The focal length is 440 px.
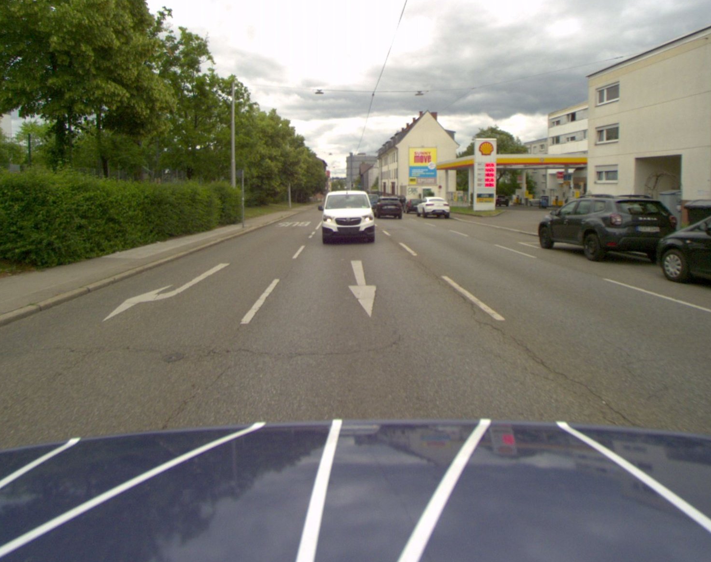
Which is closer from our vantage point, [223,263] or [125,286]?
[125,286]

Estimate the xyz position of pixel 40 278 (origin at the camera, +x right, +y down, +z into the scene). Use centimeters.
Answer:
(-640, -8, 872)

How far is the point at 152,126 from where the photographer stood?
15363 millimetres

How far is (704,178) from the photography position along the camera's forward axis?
72.8 ft

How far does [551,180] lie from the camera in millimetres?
64746

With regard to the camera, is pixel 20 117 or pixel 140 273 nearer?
pixel 140 273

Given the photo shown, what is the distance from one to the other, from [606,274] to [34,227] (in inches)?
485

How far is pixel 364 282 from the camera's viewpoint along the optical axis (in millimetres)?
8830

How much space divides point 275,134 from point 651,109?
3465 cm

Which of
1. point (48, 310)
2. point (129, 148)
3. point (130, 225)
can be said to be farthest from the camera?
point (129, 148)

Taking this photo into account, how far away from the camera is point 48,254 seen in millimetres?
9065

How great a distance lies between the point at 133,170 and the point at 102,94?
963 cm

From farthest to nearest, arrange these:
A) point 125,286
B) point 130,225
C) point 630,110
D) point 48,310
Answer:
point 630,110
point 130,225
point 125,286
point 48,310

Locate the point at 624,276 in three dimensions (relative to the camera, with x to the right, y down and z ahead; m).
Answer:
(5.90, -0.18, 10.07)

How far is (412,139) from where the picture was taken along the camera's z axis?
7502cm

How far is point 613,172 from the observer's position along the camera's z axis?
29.6m

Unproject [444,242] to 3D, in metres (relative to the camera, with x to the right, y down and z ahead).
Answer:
(3.16, -1.44, 15.92)

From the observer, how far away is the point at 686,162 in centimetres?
2307

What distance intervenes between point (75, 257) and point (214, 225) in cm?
1085

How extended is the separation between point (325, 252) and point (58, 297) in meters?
7.28

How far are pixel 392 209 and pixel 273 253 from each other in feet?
58.1

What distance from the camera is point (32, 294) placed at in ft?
24.6

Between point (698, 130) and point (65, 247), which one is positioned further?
point (698, 130)
